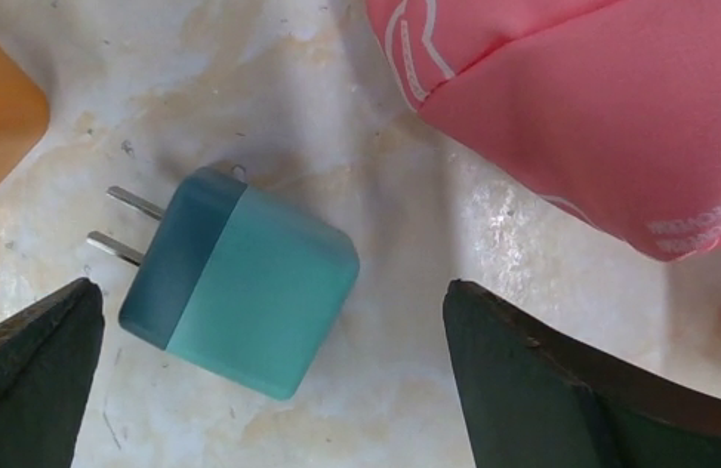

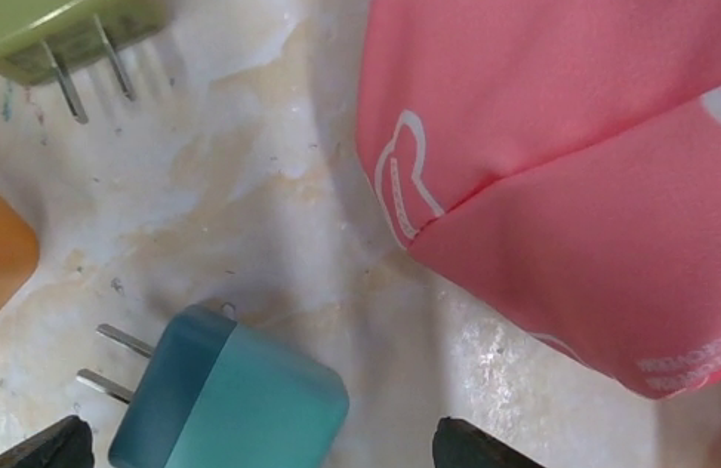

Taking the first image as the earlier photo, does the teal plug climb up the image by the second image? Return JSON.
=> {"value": "no"}
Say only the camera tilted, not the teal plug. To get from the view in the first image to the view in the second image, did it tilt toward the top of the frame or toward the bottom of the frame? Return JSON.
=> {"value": "toward the top of the frame"}
